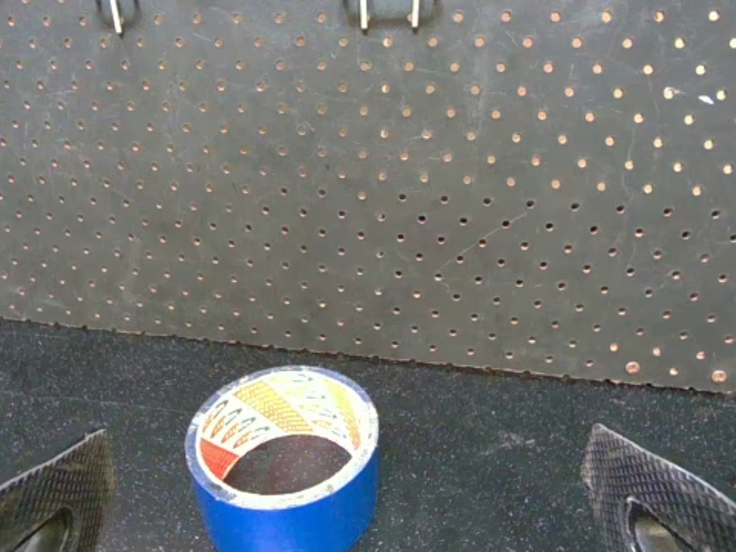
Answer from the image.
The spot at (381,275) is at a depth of thirteen inches.
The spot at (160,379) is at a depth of thirteen inches.
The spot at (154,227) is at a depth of fourteen inches.
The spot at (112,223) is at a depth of fourteen inches.
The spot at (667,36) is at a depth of ten inches.
